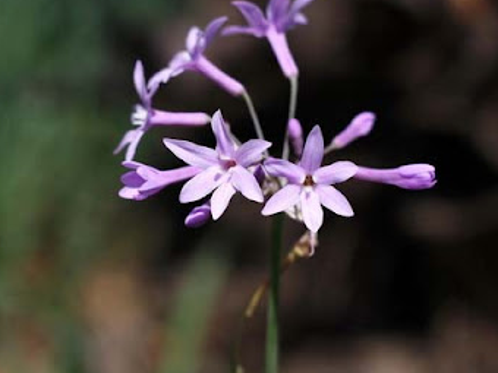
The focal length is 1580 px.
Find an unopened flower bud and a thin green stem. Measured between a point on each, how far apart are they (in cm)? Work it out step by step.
Unopened flower bud: pixel (400, 176), depth ≈ 37.0 cm
Thin green stem: pixel (290, 116), depth ≈ 38.6 cm
Difference across the image ≈ 2.9 cm
Depth difference = 38.6 − 37.0 = 1.6 cm
Straight-line distance = √(difference across the image² + depth difference²) = √(2.9² + 1.6²) = 3.3 cm
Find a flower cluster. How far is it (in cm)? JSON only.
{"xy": [251, 157], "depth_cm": 36.9}
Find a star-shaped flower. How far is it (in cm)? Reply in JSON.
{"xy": [309, 185], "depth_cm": 37.3}
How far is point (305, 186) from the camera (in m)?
0.372
